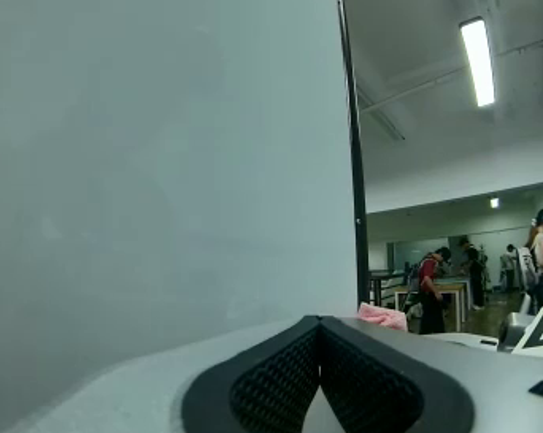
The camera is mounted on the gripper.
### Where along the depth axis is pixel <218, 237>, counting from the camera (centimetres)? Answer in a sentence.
Pixel <218, 237> sits about 13.6 cm away.

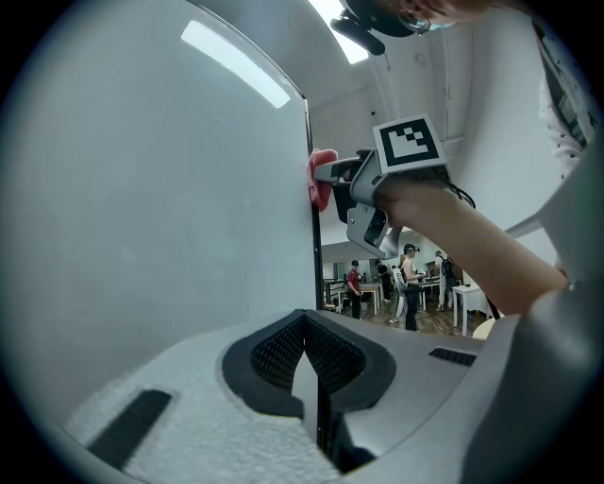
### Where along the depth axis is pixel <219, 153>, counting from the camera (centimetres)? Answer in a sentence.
Pixel <219, 153> sits about 11.7 cm away.

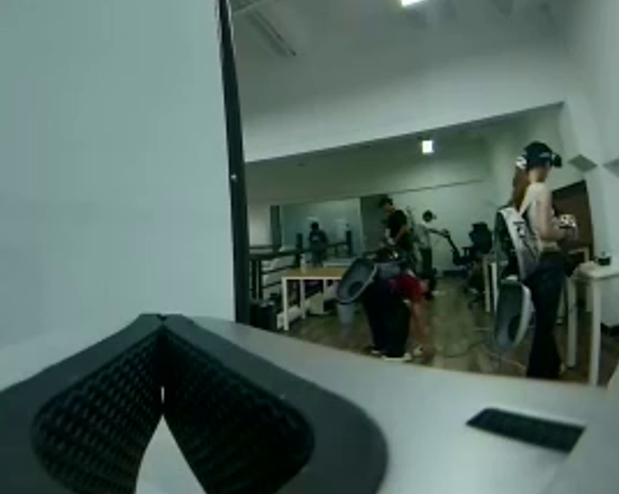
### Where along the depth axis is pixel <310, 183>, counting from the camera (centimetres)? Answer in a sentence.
Pixel <310, 183> sits about 548.9 cm away.

